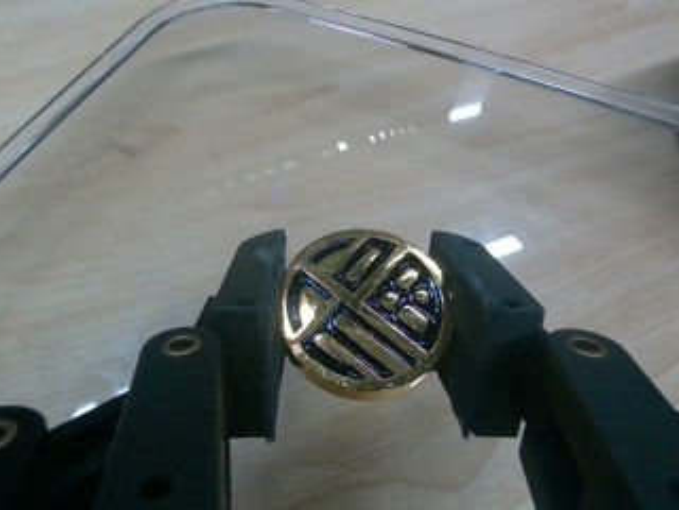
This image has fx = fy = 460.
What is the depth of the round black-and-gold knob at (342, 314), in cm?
8.8
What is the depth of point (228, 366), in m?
0.076
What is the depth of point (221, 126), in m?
0.193
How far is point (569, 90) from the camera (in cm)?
20.8
